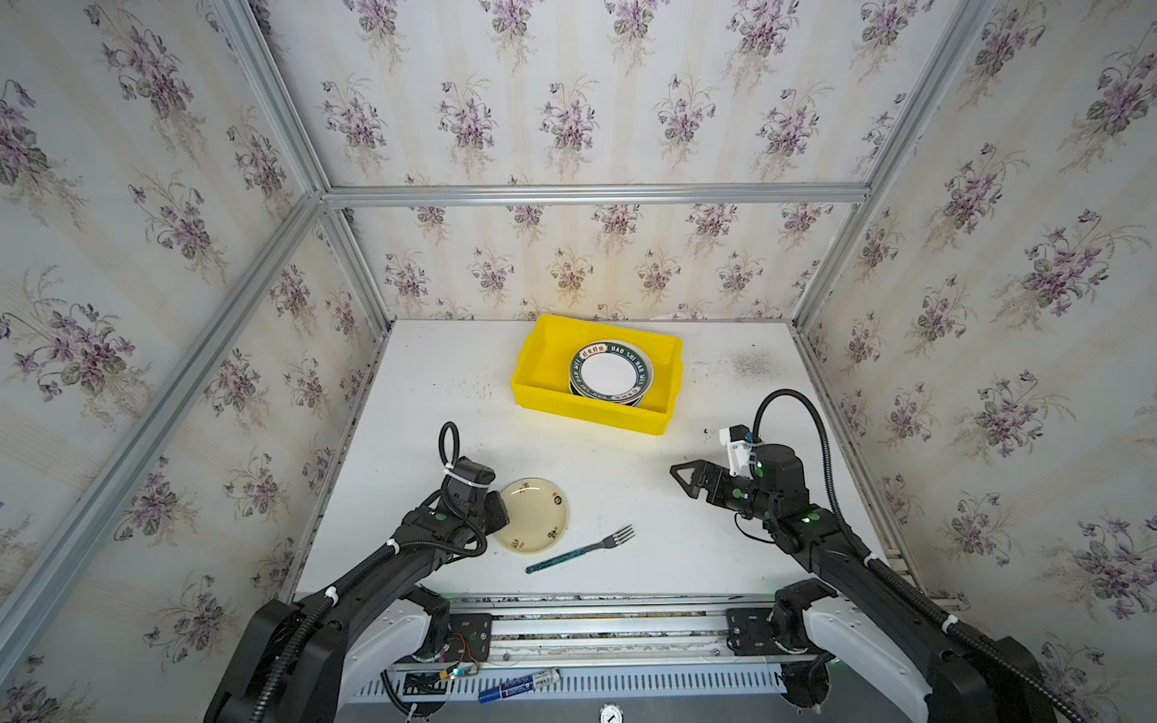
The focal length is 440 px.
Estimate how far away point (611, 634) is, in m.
0.759
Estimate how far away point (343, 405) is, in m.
1.081
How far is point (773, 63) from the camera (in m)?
0.832
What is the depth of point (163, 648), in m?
0.605
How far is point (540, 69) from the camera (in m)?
0.854
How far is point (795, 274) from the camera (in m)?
1.192
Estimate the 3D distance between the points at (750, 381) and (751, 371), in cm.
3.5
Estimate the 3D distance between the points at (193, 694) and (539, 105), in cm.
100.3
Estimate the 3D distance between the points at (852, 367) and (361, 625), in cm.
112.9
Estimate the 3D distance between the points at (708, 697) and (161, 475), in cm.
87.3
